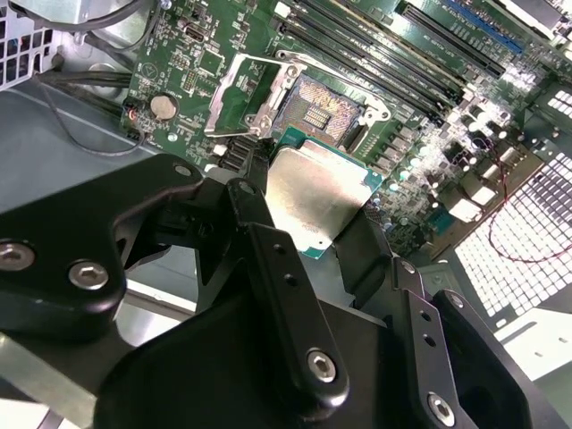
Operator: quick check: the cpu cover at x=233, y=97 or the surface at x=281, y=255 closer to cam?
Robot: The surface at x=281, y=255.
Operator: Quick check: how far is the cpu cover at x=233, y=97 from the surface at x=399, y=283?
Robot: 8.6 in.
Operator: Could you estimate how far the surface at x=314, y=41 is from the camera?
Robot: 10.0 in.
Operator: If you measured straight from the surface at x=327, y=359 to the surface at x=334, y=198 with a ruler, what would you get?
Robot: 3.7 in.
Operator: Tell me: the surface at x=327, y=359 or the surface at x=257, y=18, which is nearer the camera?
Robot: The surface at x=327, y=359.
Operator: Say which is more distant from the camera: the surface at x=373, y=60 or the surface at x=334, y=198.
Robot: The surface at x=373, y=60.
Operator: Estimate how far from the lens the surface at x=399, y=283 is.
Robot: 4.4 in.
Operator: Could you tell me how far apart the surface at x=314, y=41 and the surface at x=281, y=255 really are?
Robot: 8.4 in.
